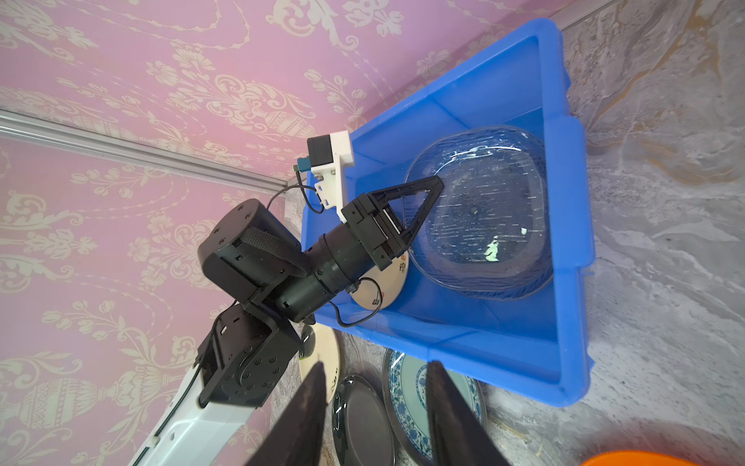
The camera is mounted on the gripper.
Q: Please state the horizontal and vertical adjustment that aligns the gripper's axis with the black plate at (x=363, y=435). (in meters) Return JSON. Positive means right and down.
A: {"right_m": -0.016, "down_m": 0.355}
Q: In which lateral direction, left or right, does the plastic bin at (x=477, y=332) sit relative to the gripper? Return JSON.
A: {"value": "right"}
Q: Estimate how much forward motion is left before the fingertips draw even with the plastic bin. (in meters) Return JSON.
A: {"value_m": 0.135}
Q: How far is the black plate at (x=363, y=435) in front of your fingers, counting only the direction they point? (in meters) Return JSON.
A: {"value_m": 0.163}
